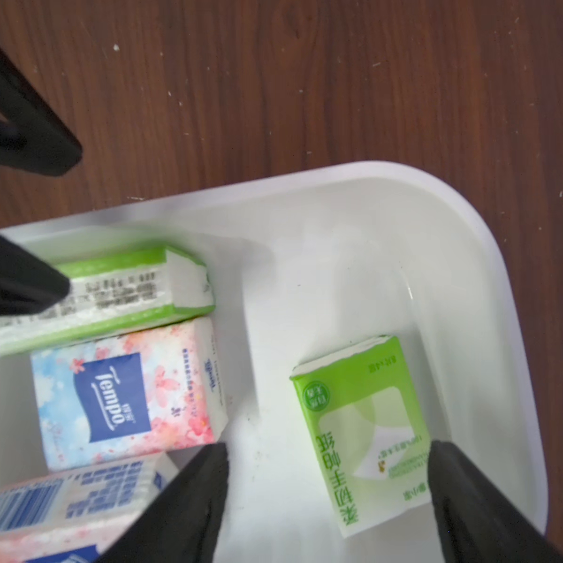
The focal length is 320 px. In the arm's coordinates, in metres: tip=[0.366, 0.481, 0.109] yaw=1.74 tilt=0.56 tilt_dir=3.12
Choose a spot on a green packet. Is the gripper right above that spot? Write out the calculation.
Green packet: pixel (355, 391)
Spot straight below the gripper: (309, 413)
Error right in the image ≈ 0.021 m
Error up in the image ≈ 0.009 m
Image right, in the arm's axes = (cos(yaw), sin(yaw)) = (cos(1.74), sin(1.74)) = (-0.168, 0.986)
Image up, in the arm's axes = (-sin(yaw), cos(yaw)) = (-0.986, -0.168)
Move = error right · image right + error up · image up = 0.021 · (-0.168, 0.986) + 0.009 · (-0.986, -0.168) = (-0.012, 0.019) m
Target = tip + move = (0.366, 0.481) + (-0.012, 0.019) = (0.354, 0.500) m
Length of the move = √((-0.012)² + 0.019²) = 0.022 m
Lined up (within 0.02 m)? 0.022 ≥ 0.02, so no
